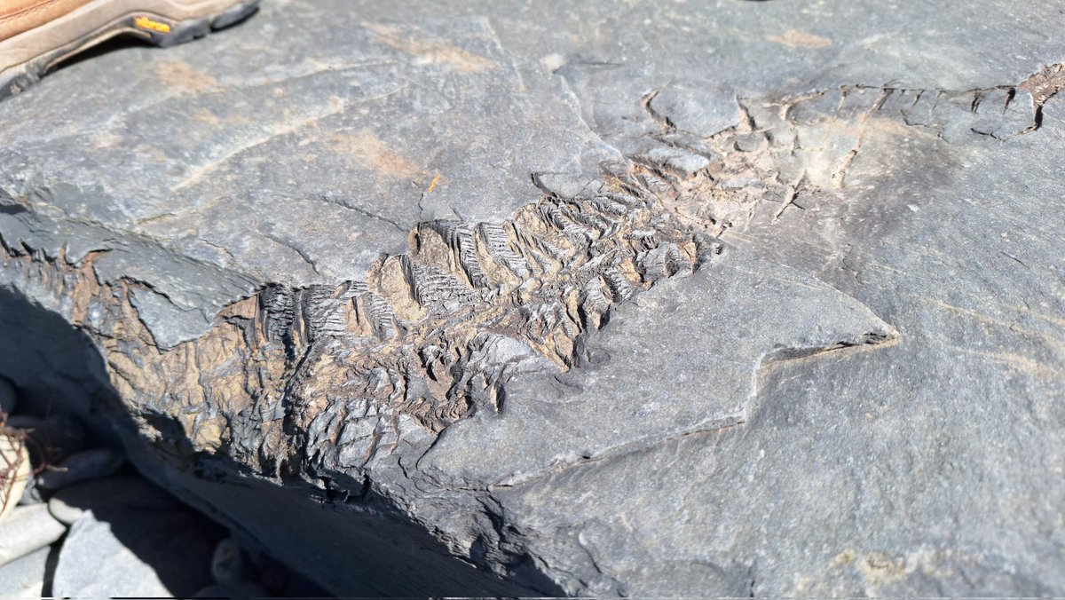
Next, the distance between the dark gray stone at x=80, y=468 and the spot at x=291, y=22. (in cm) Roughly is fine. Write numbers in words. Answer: twenty-six centimetres
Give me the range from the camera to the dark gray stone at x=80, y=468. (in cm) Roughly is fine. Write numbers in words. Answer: sixty-five centimetres
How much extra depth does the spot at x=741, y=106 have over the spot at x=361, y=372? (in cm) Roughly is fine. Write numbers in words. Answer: ten centimetres
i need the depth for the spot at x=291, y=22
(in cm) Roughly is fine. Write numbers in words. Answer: sixty-six centimetres
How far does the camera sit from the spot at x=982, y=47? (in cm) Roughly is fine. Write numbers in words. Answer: sixty-one centimetres
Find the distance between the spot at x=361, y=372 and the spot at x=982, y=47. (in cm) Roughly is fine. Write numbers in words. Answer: thirty-five centimetres
